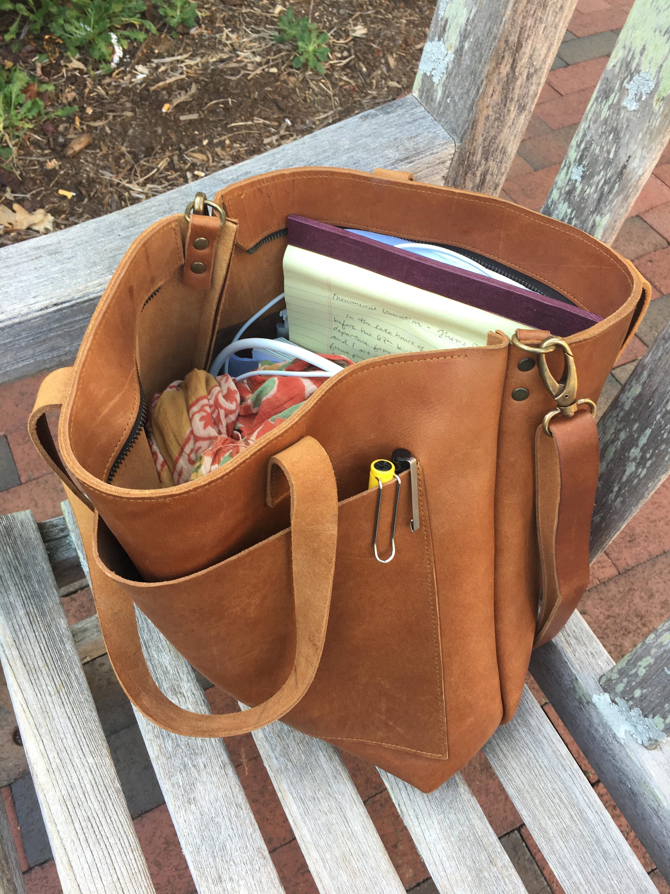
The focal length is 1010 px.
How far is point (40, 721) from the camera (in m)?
0.794
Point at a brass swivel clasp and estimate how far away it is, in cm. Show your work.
Position in the image: (551, 383)
Opposite edges: (543, 341), (572, 415)
Span in pixels = √((572 − 543)² + (415 − 341)²) = 79 px
Physical span ≈ 5.2 cm
Depth = focal length × physical span / span in pixels = 1010 × 5.2 / 79 = 66.5 cm
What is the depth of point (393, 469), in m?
0.668
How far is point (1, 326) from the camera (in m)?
0.781
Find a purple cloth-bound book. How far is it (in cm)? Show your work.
Position in the image: (439, 279)
Opposite edges: (288, 228), (597, 322)
Span in pixels = √((597 − 288)² + (322 − 228)²) = 323 px
Physical span ≈ 23.3 cm
Depth = focal length × physical span / span in pixels = 1010 × 23.3 / 323 = 72.9 cm
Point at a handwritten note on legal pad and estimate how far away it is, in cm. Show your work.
Position in the image: (373, 311)
Opposite edges: (286, 293), (522, 327)
Span in pixels = √((522 − 286)² + (327 − 293)²) = 238 px
Physical span ≈ 18.0 cm
Depth = focal length × physical span / span in pixels = 1010 × 18.0 / 238 = 76.4 cm
